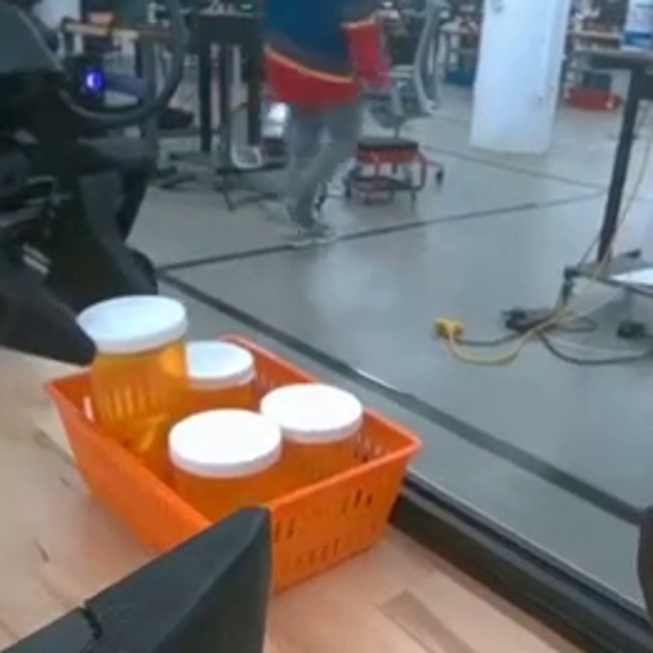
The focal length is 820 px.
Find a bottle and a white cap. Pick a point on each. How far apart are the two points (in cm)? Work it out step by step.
Bottle: pixel (223, 444), depth ~ 32.7 cm
White cap: pixel (131, 326), depth ~ 34.0 cm
Offset across the image ~ 6.4 cm
Depth offset = 34.0 - 32.7 = 1.3 cm
Straight-line distance = sqrt(offset across the image**2 + depth offset**2) = sqrt(6.4**2 + 1.3**2) = 6.5 cm
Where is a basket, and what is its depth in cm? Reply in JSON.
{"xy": [331, 516], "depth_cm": 34.0}
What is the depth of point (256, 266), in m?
3.497
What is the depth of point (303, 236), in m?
3.989
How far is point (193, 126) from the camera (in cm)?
501.9
